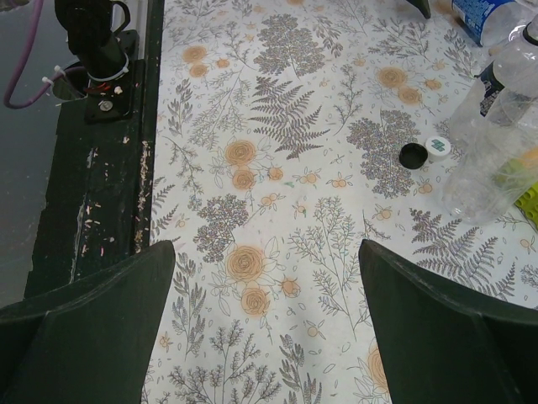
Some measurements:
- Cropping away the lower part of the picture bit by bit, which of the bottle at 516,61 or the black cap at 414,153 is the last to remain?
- the bottle
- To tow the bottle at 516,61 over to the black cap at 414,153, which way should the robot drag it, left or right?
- left
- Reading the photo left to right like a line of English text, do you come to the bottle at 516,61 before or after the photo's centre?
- after
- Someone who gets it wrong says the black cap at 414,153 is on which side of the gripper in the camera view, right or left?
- left
